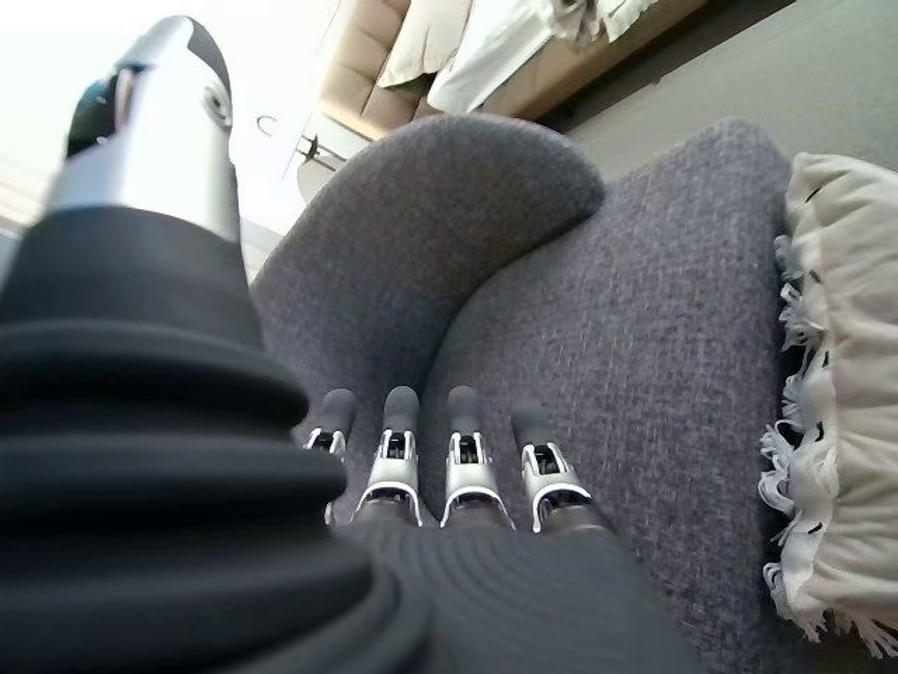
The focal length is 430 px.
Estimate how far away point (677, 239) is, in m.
0.501
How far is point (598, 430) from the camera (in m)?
0.454
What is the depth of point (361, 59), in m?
2.103
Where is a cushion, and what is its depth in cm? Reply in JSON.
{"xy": [834, 483], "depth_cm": 31.7}
